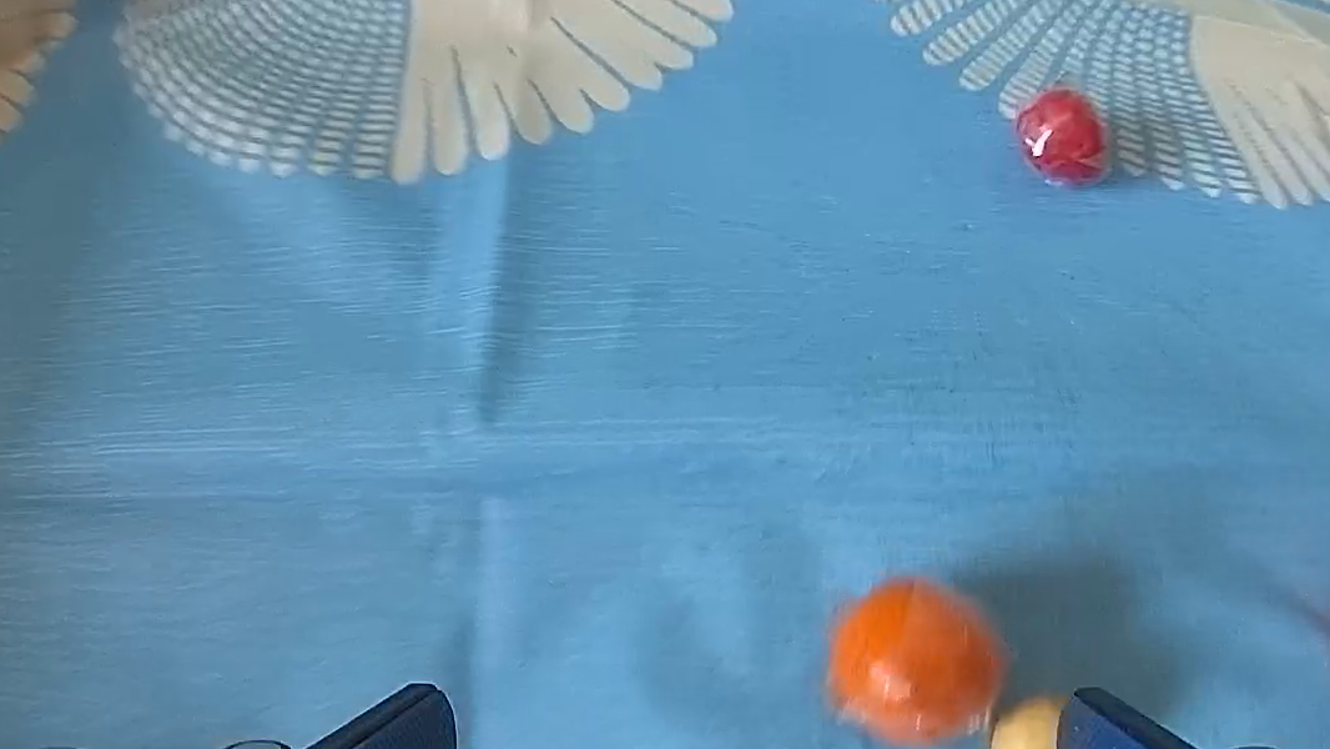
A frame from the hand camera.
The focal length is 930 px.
For someone facing the lens head-on, which arm, left or right, could reach the blue patterned cloth located at (417, 412) without crossing their body?
Right.
Should a rope on the blue patterned cloth located at (417, 412) be pulled rightwards to centre it in the frame?
Yes.
In standard image coordinates, where y grows downward, which of the large orange fruit located at (912, 662) or the wrapped red fruit located at (1062, 137) has the larger y value?
The large orange fruit.
